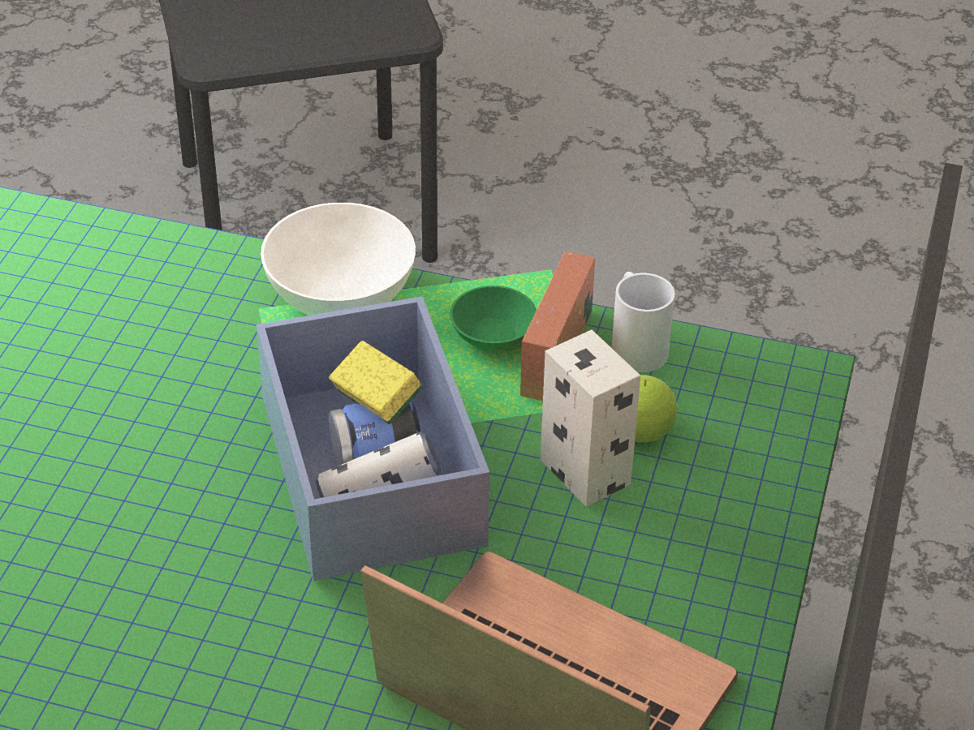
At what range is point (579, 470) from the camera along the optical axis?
7.264 ft

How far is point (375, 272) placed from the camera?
2.520 metres

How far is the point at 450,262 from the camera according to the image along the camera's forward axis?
137.96 inches

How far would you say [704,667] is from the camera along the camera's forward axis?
80.79 inches

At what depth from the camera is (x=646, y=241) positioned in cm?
355.5

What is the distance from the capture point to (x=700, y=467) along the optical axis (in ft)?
7.494

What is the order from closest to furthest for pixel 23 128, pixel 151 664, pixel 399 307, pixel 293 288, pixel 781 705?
pixel 151 664, pixel 399 307, pixel 293 288, pixel 781 705, pixel 23 128

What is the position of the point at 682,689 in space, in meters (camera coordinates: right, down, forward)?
(0.204, 0.338, 2.031)

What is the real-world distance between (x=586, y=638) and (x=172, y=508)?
504 millimetres

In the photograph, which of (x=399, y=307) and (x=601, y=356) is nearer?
(x=601, y=356)

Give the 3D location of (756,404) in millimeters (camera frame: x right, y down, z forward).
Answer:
(327, 48, 2364)

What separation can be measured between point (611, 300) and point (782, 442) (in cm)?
114.3

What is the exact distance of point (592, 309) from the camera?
2488 millimetres

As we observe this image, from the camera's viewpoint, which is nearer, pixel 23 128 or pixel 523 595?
pixel 523 595

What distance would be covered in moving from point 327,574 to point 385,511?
4.23 inches

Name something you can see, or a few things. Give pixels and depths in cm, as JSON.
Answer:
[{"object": "box", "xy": [589, 417], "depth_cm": 214.2}]

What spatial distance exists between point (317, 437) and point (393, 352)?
14.2 cm

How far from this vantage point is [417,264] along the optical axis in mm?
3500
